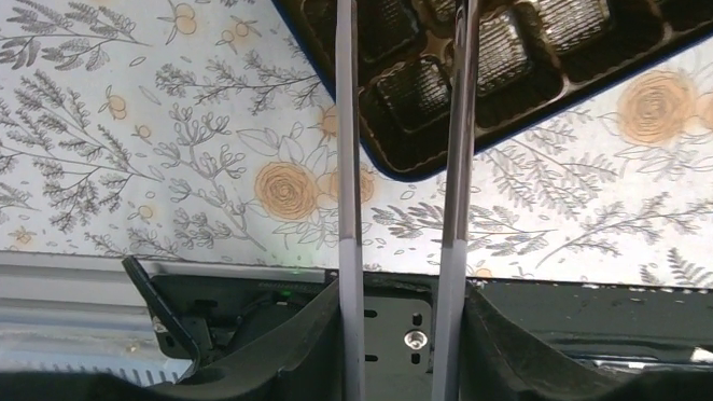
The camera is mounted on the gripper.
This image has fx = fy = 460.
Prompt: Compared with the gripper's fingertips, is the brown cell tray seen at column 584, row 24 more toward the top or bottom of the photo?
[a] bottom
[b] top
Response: b

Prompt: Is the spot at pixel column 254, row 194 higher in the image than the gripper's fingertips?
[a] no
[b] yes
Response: b

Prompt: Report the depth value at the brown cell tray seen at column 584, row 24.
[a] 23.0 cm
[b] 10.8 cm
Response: a

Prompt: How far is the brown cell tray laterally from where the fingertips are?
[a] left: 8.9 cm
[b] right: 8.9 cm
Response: b

